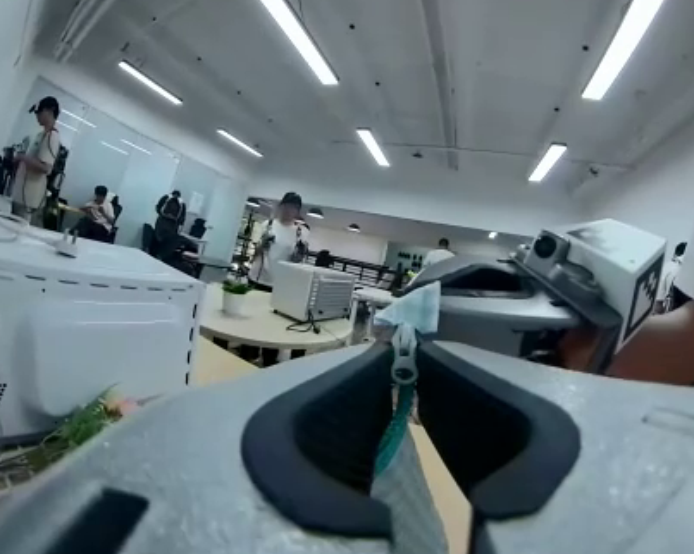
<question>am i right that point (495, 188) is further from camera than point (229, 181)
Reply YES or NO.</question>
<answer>NO</answer>
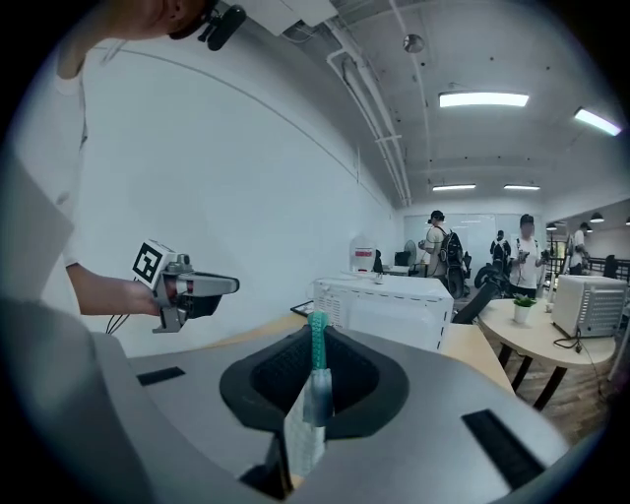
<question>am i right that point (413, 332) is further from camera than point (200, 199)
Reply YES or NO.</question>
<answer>NO</answer>
